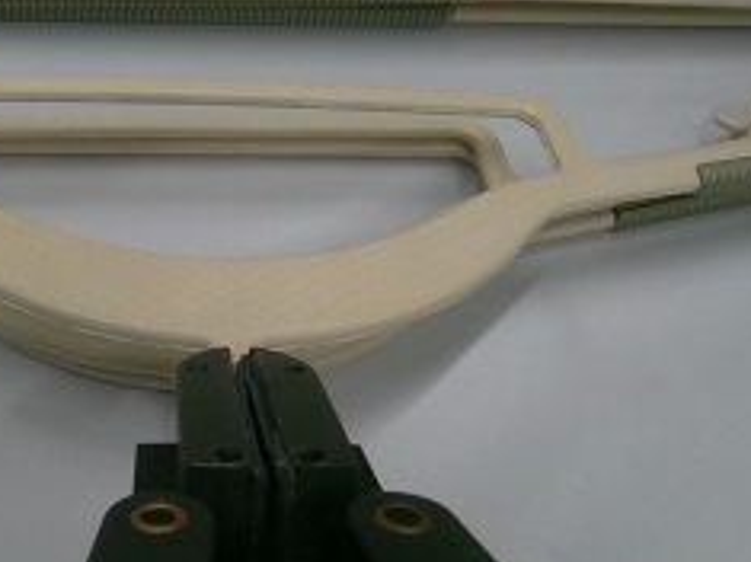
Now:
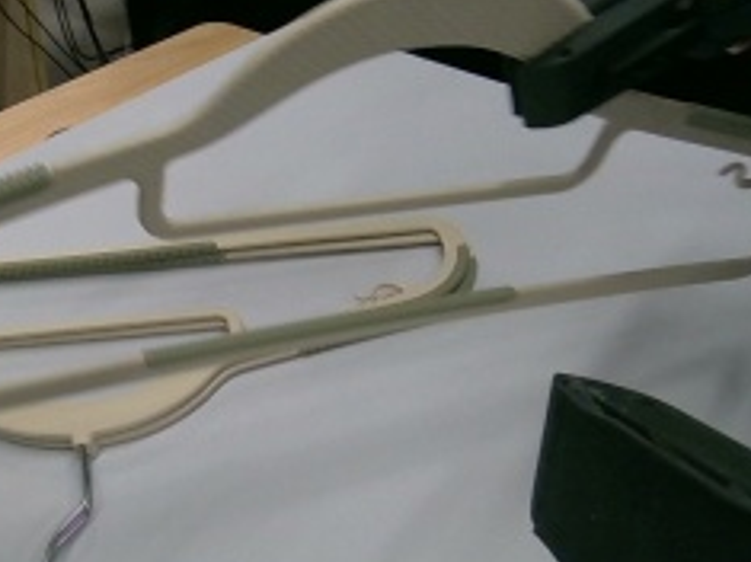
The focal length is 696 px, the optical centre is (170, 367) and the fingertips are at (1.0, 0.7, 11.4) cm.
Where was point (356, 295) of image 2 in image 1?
[719, 119]
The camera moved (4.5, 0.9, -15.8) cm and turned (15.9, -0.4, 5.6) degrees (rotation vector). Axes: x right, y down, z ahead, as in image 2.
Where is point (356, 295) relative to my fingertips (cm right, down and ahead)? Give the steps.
Same point in image 1: (719, 119)
Lens distortion: small
Without the rotation = (719, 119) rotated by (-15.9, 0.4, -5.6) degrees = (674, 272)
Disparity in x = 674 - 356 = 318 px
Pixels from centre = 674 - 170 = 504 px
Depth = (focal length * move right - pixels from centre * move ahead) / disparity = (696 * 4.5 - 504 * (-15.8)) / 318 = (3132 - (-7963.2)) / 318 = 11095.2 / 318 = 34.9 cm
Right of the camera = (x - centre x) * depth / focal length = (356 - 170) * 34.9 / 696 = 9.3 cm
Down from the camera = (y - centre y) * depth / focal length = (295 - 367) * 34.9 / 696 = -3.6 cm
From the fingertips = (right, down, depth) - fingertips = (9.3, -3.6, 34.9) - (1.0, 0.7, 11.4) = (8.3, -4.3, 23.5) cm
Would closing now pinch that exact spot? no
